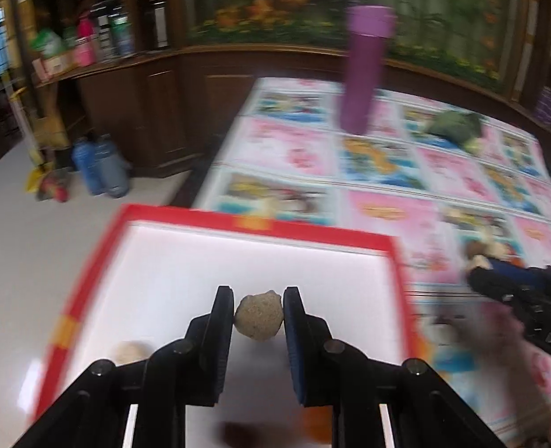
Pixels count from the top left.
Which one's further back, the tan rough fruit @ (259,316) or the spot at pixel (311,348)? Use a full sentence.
Depth comparison of the tan rough fruit @ (259,316) and the spot at pixel (311,348): the farther is the tan rough fruit @ (259,316).

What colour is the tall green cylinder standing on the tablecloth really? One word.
Purple

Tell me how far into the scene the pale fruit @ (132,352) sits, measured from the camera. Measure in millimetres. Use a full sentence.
From where the picture was taken, the pale fruit @ (132,352) is about 145 millimeters away.

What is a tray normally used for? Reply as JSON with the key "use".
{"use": "holding or carrying items"}

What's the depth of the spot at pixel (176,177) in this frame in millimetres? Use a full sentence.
The distance from the camera to the spot at pixel (176,177) is 1568 millimeters.

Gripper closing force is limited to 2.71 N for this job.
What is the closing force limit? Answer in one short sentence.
The closing force limit is 2.71 N.

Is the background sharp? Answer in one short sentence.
No, the background is blurry.

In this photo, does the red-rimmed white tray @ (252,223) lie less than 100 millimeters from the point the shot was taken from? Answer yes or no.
No.

